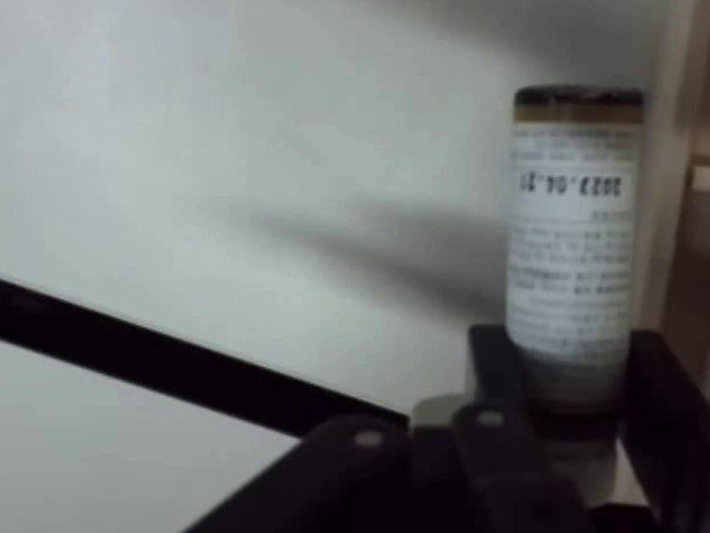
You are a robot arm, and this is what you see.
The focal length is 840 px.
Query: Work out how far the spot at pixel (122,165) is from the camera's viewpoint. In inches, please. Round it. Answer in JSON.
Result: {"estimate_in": 10}
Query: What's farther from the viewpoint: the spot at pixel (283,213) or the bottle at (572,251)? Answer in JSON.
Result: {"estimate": "spot at pixel (283,213)"}
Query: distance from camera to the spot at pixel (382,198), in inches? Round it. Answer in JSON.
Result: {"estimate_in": 9}
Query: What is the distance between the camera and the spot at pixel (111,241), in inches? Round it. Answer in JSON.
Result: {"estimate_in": 10}
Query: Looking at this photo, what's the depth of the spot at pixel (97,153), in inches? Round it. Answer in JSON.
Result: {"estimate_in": 10}
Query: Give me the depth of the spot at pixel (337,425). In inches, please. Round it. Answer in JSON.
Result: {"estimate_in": 5}
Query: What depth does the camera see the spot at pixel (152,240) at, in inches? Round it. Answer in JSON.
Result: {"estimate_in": 10}
